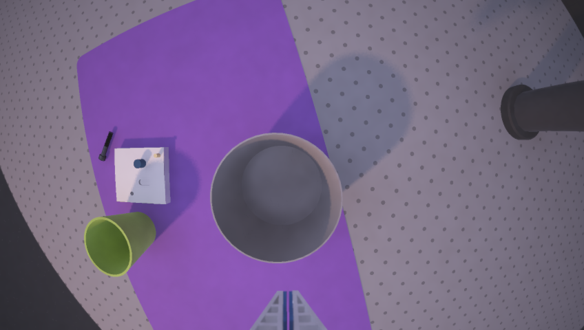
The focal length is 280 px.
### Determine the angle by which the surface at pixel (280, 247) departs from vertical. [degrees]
3 degrees

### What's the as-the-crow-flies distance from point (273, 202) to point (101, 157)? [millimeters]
269 millimeters

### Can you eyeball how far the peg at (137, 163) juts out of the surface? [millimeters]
15 millimeters

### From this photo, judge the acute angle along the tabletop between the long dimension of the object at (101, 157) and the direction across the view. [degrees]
64 degrees

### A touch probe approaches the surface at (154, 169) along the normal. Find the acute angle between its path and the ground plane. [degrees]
90 degrees

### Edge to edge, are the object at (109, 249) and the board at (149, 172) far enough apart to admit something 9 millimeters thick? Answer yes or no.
Yes

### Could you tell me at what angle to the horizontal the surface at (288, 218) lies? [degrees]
0 degrees

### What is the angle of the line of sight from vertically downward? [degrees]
4 degrees

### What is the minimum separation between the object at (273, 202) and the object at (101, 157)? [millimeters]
208 millimeters

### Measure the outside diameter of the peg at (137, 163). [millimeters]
12 millimeters

